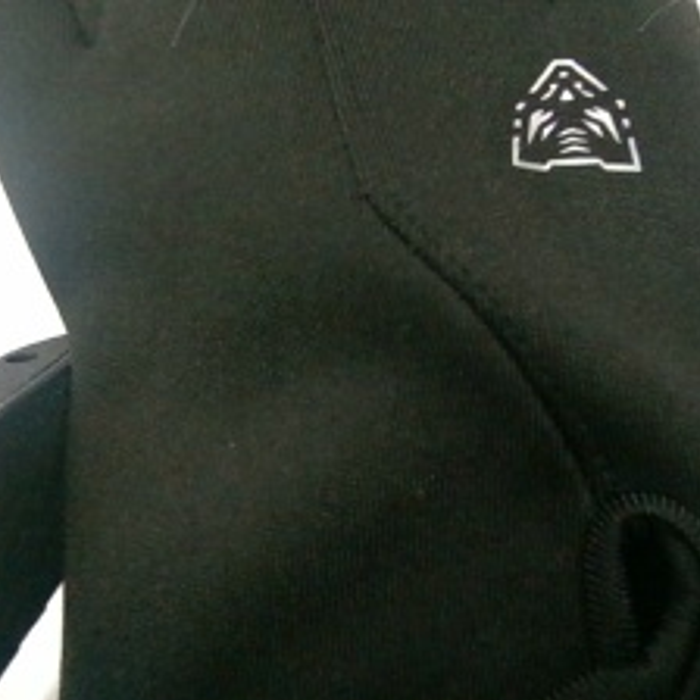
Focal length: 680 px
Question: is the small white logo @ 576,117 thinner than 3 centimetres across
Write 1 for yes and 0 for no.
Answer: 1

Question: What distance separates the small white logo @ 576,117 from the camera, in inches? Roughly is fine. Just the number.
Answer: 3

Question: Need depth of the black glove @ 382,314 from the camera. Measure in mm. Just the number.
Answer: 73

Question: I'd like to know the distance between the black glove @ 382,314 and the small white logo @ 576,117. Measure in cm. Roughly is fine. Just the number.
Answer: 3

